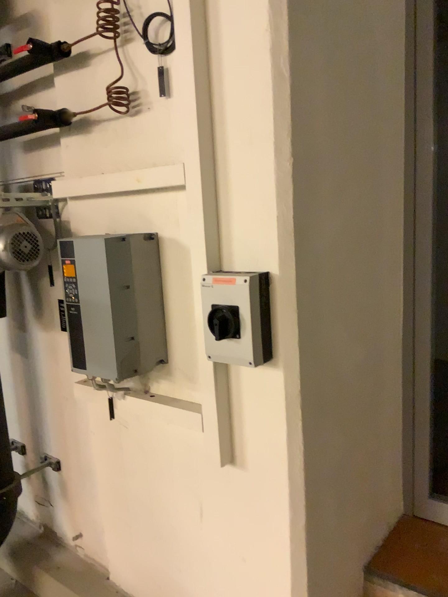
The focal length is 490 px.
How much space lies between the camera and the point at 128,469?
5.85 feet

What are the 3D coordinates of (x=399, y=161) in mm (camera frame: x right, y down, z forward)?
(631, -470, 1775)

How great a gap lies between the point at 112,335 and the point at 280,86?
807 millimetres

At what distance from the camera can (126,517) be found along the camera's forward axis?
184 cm

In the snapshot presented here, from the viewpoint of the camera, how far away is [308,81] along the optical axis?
4.16 feet

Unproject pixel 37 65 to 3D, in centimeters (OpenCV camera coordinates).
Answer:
(-58, -70, 154)

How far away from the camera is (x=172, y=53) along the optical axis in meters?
1.36

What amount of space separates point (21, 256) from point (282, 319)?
881 millimetres

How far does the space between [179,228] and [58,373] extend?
3.26 feet

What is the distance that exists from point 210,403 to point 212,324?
0.30 m

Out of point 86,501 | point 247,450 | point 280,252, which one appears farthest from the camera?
point 86,501

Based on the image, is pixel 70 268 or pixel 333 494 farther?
pixel 70 268

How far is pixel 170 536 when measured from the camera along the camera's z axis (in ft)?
5.58

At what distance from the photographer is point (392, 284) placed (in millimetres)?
1771

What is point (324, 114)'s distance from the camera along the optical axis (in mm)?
1345

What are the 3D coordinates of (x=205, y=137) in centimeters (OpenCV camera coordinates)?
(-5, -40, 128)

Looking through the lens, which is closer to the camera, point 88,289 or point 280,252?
point 280,252

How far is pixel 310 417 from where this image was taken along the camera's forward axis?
4.48 ft

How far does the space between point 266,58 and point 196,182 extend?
34 cm

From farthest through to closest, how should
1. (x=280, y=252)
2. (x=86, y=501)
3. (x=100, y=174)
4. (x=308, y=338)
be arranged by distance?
1. (x=86, y=501)
2. (x=100, y=174)
3. (x=308, y=338)
4. (x=280, y=252)

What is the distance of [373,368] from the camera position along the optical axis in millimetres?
1698

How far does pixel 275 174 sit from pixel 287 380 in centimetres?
53

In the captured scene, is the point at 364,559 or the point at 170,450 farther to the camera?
the point at 364,559
